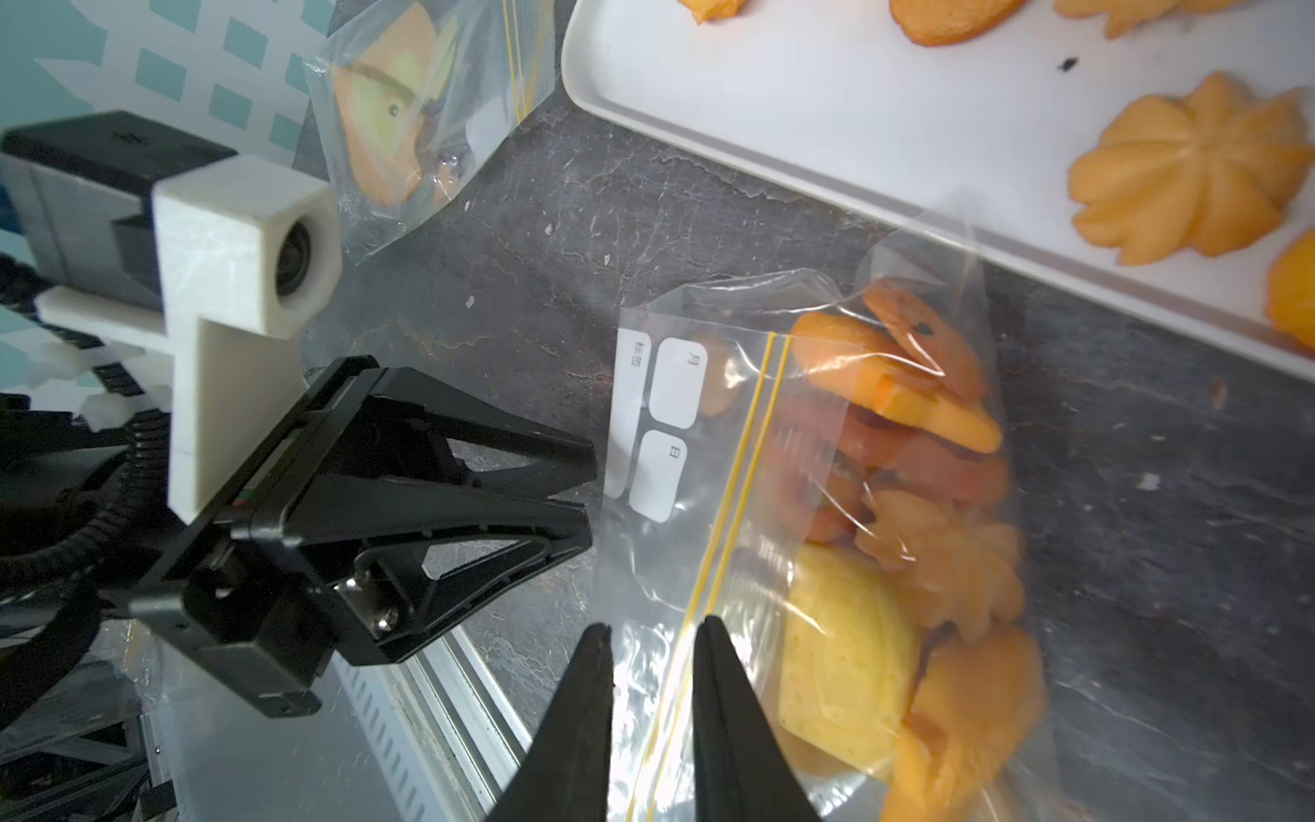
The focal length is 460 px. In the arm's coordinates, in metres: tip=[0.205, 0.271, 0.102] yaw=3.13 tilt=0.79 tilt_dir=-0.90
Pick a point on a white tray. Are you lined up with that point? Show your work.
White tray: at (801, 92)
Where the gripper would land, going straight down: (783, 571)
Offset right in the image: about 0.015 m
Offset up in the image: about 0.171 m
Image right, in the arm's axes = (cos(yaw), sin(yaw)) = (cos(3.13), sin(3.13)) = (-1.000, 0.012)
Image up, in the arm's axes = (-sin(yaw), cos(yaw)) = (-0.012, -1.000)
Move = offset right * image right + offset up * image up = 0.015 * (-1.000, 0.012) + 0.171 * (-0.012, -1.000) = (-0.017, -0.171) m
Target = tip + move = (0.205, 0.271) + (-0.017, -0.171) = (0.188, 0.100) m
Length of the move = sqrt((-0.017)^2 + (-0.171)^2) = 0.172 m
Lined up (within 0.02 m)? 0.172 >= 0.02, so no
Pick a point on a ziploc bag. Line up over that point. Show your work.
Ziploc bag: at (431, 75)
Where the gripper would land, going straight down: (783, 571)
Offset right in the image: about -0.225 m
Offset up in the image: about 0.279 m
Image right, in the arm's axes = (cos(yaw), sin(yaw)) = (cos(3.13), sin(3.13)) = (-1.000, 0.012)
Image up, in the arm's axes = (-sin(yaw), cos(yaw)) = (-0.012, -1.000)
Move = offset right * image right + offset up * image up = -0.225 * (-1.000, 0.012) + 0.279 * (-0.012, -1.000) = (0.222, -0.282) m
Target = tip + move = (0.205, 0.271) + (0.222, -0.282) = (0.427, -0.011) m
Length of the move = sqrt(0.222^2 + (-0.282)^2) = 0.359 m
Lined up to begin with (within 0.02 m)? 0.359 >= 0.02, so no
